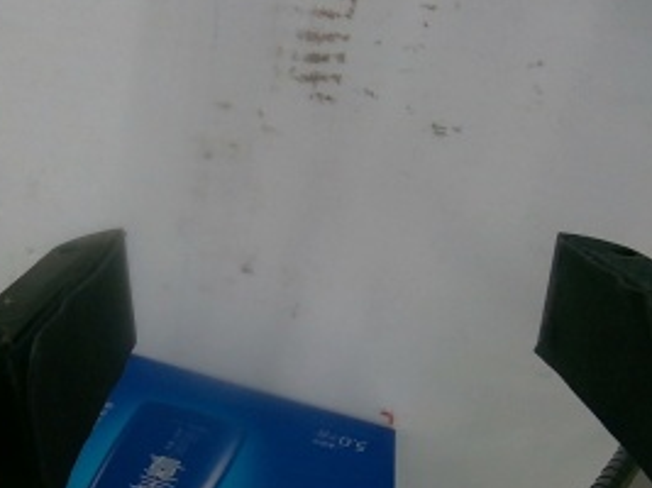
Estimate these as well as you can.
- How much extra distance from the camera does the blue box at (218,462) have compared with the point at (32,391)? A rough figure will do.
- around 22 cm
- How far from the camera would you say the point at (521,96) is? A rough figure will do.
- around 29 cm
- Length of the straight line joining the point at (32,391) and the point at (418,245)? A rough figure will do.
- around 27 cm
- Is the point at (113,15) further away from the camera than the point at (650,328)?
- yes
